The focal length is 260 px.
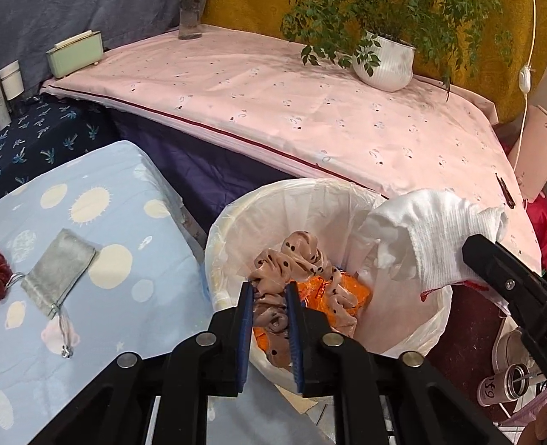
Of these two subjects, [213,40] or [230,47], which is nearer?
[230,47]

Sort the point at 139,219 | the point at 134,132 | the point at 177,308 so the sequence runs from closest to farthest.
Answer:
the point at 177,308
the point at 139,219
the point at 134,132

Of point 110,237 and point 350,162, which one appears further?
point 350,162

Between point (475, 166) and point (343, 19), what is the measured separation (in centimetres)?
42.0

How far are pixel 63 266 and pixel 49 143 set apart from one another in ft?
1.660

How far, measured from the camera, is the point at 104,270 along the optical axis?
0.225m

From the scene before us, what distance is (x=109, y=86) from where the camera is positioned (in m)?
0.431

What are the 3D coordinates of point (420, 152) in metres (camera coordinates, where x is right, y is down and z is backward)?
(0.245, -0.117, -0.376)

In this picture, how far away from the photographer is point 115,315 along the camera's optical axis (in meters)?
0.198

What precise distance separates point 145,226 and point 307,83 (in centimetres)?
44.0

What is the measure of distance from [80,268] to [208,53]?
671 mm

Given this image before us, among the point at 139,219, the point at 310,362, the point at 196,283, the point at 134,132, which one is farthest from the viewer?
the point at 134,132

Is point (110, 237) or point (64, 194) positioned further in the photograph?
point (64, 194)

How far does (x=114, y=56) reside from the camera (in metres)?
0.643

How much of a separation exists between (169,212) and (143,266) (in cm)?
8.3

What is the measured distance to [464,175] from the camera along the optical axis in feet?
1.172

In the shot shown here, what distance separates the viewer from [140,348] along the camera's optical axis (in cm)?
18.5

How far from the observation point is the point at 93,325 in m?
0.188

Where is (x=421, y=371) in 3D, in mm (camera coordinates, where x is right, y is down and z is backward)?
(41, 41, -55)

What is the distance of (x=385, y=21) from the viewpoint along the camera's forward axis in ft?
1.566

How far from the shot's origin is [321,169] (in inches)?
12.89

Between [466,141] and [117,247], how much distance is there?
2.236ft

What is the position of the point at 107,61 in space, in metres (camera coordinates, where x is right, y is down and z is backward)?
(-0.541, -0.528, -0.606)
